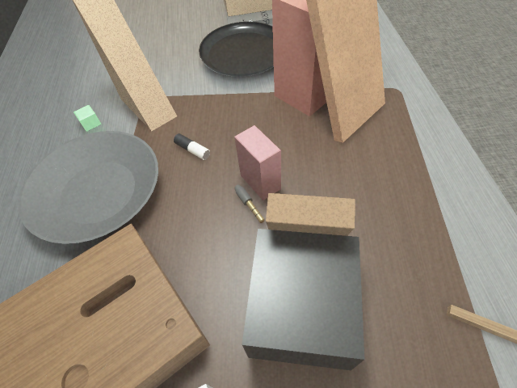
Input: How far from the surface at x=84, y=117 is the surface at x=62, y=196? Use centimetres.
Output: 11
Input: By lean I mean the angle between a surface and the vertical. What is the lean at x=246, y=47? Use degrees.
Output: 90
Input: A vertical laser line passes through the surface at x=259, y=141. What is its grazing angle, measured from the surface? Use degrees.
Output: 90
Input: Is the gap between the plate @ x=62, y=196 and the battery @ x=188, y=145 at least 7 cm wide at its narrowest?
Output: No
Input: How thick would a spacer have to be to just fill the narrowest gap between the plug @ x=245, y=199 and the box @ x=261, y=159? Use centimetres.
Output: 1
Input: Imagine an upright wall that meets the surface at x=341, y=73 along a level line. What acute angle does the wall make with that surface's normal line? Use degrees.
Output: 70
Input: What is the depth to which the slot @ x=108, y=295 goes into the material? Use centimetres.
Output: 2
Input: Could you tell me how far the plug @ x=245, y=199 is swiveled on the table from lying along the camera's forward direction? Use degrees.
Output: 27
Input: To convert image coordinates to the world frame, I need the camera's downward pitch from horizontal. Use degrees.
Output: 56
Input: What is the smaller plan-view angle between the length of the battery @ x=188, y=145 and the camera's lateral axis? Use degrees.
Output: 36
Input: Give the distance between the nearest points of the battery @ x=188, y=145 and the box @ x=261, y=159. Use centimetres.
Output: 5
